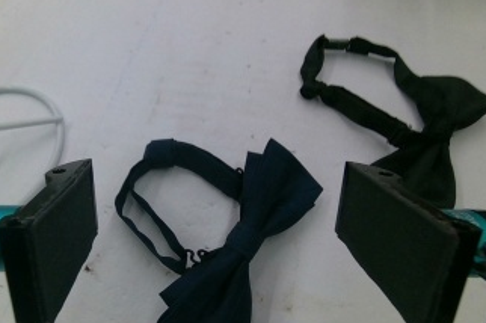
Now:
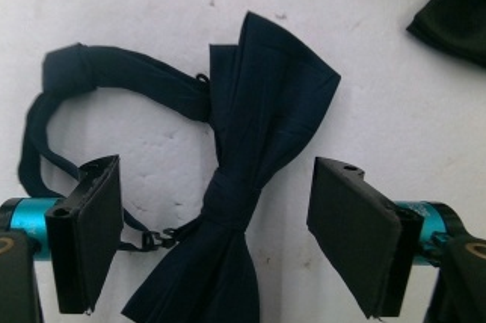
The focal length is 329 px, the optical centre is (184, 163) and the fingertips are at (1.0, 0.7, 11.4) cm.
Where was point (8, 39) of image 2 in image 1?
[127, 130]
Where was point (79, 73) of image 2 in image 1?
[168, 153]
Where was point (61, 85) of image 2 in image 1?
[156, 157]
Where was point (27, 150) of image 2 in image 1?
[123, 190]
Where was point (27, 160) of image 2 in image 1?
[120, 196]
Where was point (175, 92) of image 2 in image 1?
[221, 176]
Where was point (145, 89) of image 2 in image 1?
[203, 172]
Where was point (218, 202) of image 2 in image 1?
[236, 237]
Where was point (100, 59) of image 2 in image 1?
[182, 149]
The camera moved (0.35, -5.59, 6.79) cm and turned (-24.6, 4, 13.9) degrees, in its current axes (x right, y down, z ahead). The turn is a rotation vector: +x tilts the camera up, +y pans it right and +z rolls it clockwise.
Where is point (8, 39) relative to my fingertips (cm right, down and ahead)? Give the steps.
Same point in image 1: (127, 130)
Lens distortion: small
Corrected for the turn = (127, 130) rotated by (24.6, -4, -13.9) degrees = (67, -8)
Shift in x = 67 - 8 = 59 px
Pixels from centre = 67 - 184 = -117 px
Depth = (focal length * move right - pixels from centre * move ahead) / shift = (329 * 0.35 - (-117) * 6.79) / 59 = (115.15 - (-794.43)) / 59 = 909.58 / 59 = 15.4 cm
Right of the camera = (x - centre x) * depth / focal length = (8 - 184) * 15.4 / 329 = -8.2 cm
Down from the camera = (y - centre y) * depth / focal length = (39 - 163) * 15.4 / 329 = -5.8 cm
Offset = (right, down, depth) - fingertips = (-8.2, -5.8, 15.4) - (1.0, 0.7, 11.4) = (-9.2, -6.5, 4.0) cm
Between the fingers? no
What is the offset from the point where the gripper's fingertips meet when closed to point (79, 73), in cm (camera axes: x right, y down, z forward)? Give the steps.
Same point in image 1: (168, 153)
Lens distortion: small
Corrected for the turn = (168, 153) rotated by (24.6, -4, -13.9) degrees = (121, 9)
Shift in y = 9 - 73 = -64 px
Pixels from centre = 9 - 163 = -154 px
Depth = (focal length * move down - pixels from centre * move ahead) / shift = (329 * (-5.59) - (-154) * 6.79) / (-64) = (-1839.11 - (-1045.66)) / (-64) = -793.45 / (-64) = 12.4 cm
Right of the camera = (x - centre x) * depth / focal length = (79 - 184) * 12.4 / 329 = -4.0 cm
Down from the camera = (y - centre y) * depth / focal length = (73 - 163) * 12.4 / 329 = -3.4 cm
Offset = (right, down, depth) - fingertips = (-4.0, -3.4, 12.4) - (1.0, 0.7, 11.4) = (-5.0, -4.1, 1.0) cm
Between the fingers? no
